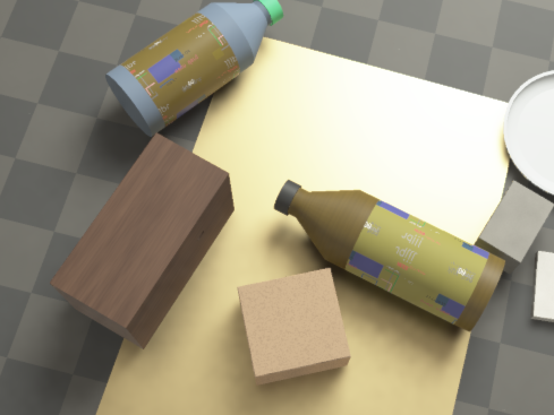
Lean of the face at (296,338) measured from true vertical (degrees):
90
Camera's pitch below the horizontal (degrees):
70
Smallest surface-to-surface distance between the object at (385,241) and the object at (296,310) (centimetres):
0.9
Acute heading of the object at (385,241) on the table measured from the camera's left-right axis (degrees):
28
